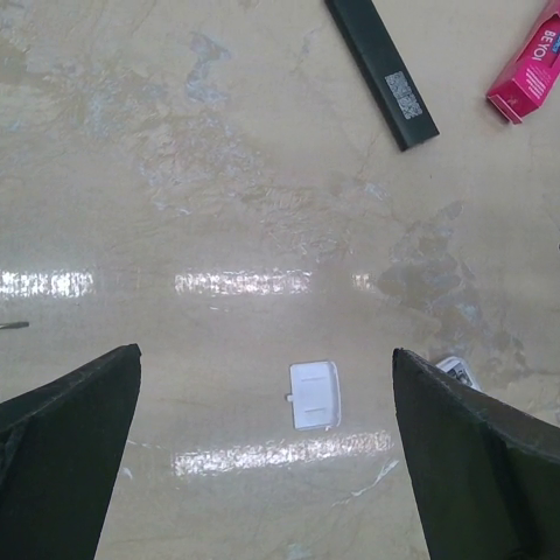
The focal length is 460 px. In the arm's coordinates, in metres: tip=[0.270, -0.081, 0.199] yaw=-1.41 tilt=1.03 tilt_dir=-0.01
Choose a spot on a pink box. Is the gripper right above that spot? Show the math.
Pink box: pixel (524, 82)
Going straight down, the gripper lands at: (205, 358)
Error right in the image ≈ 0.269 m
Error up in the image ≈ 0.243 m
Image right, in the arm's axes = (cos(yaw), sin(yaw)) = (cos(-1.41), sin(-1.41)) = (0.160, -0.987)
Image up, in the arm's axes = (-sin(yaw), cos(yaw)) = (0.987, 0.160)
Move = error right × image right + error up × image up = 0.269 × (0.160, -0.987) + 0.243 × (0.987, 0.160) = (0.283, -0.227) m
Target = tip + move = (0.270, -0.081) + (0.283, -0.227) = (0.553, -0.308) m
Length of the move = √(0.283² + (-0.227)²) = 0.363 m
Lined up (within 0.02 m)? 0.363 ≥ 0.02, so no
